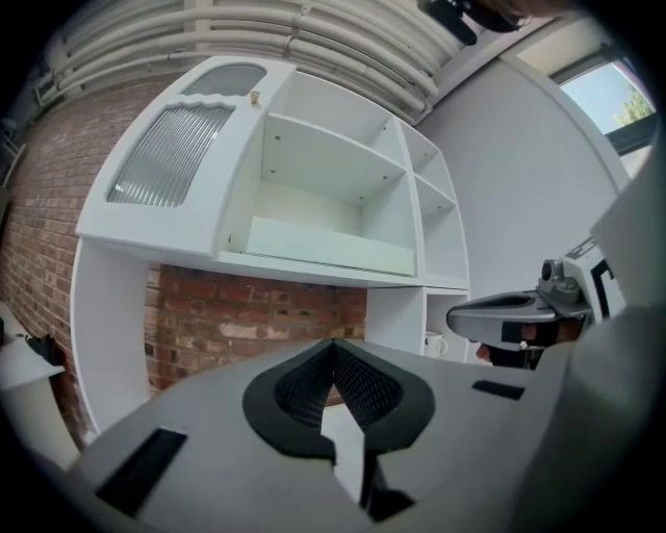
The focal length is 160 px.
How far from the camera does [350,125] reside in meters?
0.520

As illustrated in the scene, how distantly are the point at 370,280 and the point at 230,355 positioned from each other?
495 mm

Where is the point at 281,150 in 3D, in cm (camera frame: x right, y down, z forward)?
(-13.6, -29.8, 34.6)

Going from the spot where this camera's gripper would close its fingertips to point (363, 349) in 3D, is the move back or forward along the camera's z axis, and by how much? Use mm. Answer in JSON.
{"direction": "back", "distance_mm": 24}

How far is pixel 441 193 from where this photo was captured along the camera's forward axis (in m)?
0.458

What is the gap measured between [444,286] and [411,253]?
168 mm

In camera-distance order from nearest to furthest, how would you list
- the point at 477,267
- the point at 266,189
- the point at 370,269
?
the point at 370,269
the point at 266,189
the point at 477,267

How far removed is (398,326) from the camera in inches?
15.14

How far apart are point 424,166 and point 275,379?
3.052 ft

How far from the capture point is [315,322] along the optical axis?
0.541 meters

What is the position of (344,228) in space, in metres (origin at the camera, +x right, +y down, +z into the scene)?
(0.041, -0.132, 0.563)

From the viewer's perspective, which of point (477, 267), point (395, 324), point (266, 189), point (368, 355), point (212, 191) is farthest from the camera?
point (477, 267)

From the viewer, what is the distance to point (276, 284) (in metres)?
0.502

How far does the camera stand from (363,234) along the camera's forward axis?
0.571 m

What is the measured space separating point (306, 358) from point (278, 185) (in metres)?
0.542

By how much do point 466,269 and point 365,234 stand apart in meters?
0.384

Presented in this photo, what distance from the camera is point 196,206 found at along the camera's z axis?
0.164m

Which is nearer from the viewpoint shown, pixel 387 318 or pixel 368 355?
pixel 368 355

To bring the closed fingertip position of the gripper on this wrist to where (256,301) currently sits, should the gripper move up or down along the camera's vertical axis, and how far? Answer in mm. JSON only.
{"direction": "down", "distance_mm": 66}

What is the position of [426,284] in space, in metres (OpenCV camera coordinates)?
(0.218, 0.048, 0.338)

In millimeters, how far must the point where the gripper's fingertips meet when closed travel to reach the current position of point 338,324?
495

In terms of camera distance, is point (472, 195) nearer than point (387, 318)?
No

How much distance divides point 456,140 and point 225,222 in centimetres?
143.5

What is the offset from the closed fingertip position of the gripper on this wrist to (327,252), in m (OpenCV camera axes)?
(-0.018, -0.073, 0.141)

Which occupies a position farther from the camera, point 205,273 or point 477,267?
point 477,267

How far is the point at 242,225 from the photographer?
327 millimetres

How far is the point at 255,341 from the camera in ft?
1.477
